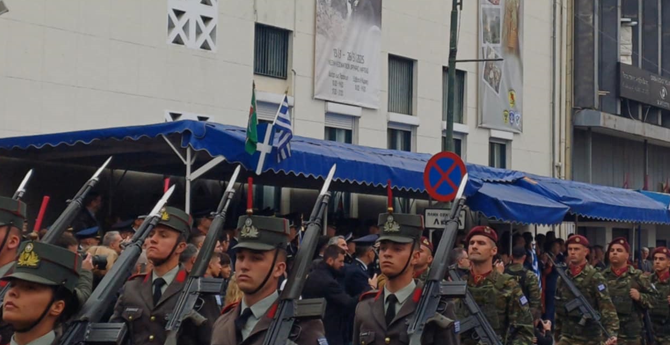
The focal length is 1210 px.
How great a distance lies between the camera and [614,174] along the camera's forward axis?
37.8m

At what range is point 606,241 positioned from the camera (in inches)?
1477

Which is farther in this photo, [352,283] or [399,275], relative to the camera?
[352,283]

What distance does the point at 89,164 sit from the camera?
18552 millimetres

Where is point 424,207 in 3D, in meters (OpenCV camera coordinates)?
(2.05, 0.80, 27.60)

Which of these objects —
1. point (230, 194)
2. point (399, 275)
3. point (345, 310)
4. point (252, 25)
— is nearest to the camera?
point (399, 275)

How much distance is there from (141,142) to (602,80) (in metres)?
22.2

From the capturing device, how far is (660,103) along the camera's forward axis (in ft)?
127

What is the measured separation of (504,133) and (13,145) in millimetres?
16759

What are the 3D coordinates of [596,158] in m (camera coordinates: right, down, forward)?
(7.93, -0.43, 36.47)

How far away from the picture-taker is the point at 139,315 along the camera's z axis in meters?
7.65

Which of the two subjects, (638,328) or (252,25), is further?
(252,25)

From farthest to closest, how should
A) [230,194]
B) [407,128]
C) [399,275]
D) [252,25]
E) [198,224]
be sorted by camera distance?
[407,128] → [252,25] → [198,224] → [230,194] → [399,275]

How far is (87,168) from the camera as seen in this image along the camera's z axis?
18.9 meters

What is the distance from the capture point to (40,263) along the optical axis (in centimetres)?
468

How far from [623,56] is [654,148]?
5172mm

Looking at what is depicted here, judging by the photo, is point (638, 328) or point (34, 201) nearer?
point (638, 328)

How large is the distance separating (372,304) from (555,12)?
90.5 ft

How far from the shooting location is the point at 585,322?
1250cm

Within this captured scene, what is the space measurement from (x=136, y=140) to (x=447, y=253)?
29.7 feet

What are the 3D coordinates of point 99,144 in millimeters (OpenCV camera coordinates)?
(-3071, -361, 15845)

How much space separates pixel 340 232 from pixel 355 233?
0.49 metres

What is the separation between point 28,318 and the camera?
468cm
